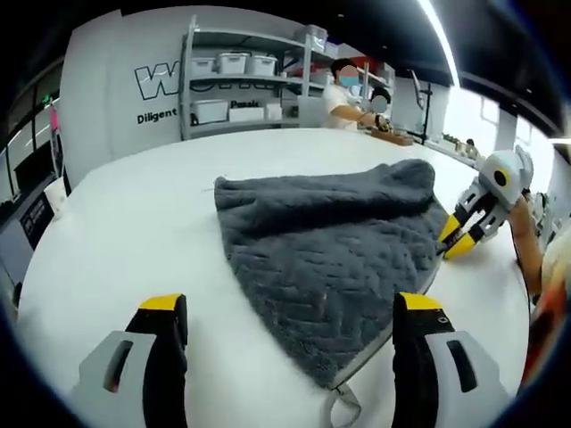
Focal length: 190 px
1. Camera distance of the spot at pixel (161, 133)?
It's roughly 1.77 meters from the lens.
2. What is the distance between the camera and the spot at pixel (398, 77)?
The depth is 3.59 meters.
3. How much greater is the camera distance to the spot at pixel (316, 66) than to the spot at pixel (149, 243)?
by 2.30 meters
4. please estimate depth for the spot at pixel (293, 149)
The depth is 0.57 meters.
5. Would you say the spot at pixel (404, 114) or the spot at pixel (432, 235) is farther from the camera?
the spot at pixel (404, 114)
6. How far are the spot at pixel (398, 77) and the spot at pixel (293, 149) from each other?
Around 5.63 meters.
